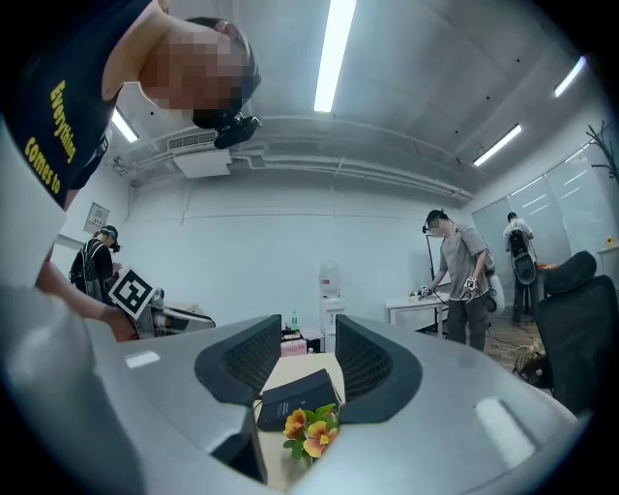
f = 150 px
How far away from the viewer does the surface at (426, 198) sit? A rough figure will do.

~111 in

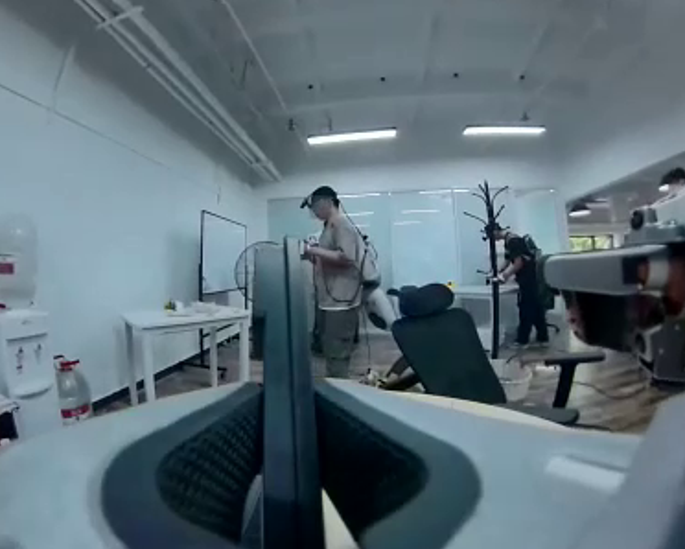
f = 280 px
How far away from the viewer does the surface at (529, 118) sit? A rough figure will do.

~169 in

